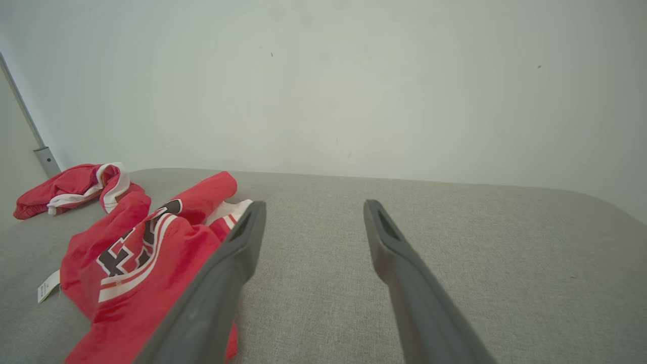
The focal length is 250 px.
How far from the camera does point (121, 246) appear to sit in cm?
21.8

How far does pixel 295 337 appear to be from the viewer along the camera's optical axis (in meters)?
0.204

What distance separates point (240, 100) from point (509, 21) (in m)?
0.602

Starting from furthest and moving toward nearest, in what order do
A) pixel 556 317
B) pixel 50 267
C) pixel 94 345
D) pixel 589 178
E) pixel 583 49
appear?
1. pixel 589 178
2. pixel 583 49
3. pixel 50 267
4. pixel 556 317
5. pixel 94 345

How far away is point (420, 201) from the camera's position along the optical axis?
1.242 ft

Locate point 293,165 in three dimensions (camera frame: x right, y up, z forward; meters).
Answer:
(-0.084, 0.098, 0.676)

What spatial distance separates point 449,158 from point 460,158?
0.025 m

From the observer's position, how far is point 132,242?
0.719 ft

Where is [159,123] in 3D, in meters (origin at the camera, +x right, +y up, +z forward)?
(-0.483, 0.229, 0.714)

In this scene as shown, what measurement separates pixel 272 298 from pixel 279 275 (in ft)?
0.092

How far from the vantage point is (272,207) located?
37.8 centimetres

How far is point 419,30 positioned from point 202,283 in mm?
603

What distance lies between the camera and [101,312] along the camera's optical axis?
0.185 metres

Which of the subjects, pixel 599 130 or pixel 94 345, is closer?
pixel 94 345

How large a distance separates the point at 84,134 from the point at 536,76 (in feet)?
4.168

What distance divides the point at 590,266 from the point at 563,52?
0.446 m

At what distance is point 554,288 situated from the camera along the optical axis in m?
0.227

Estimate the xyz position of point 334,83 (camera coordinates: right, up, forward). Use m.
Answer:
(0.023, 0.271, 0.566)

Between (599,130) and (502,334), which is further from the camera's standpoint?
(599,130)

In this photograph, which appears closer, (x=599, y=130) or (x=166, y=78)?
(x=599, y=130)

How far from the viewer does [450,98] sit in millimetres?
526

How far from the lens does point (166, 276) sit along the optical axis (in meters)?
0.207

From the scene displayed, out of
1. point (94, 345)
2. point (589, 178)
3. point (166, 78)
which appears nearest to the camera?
point (94, 345)
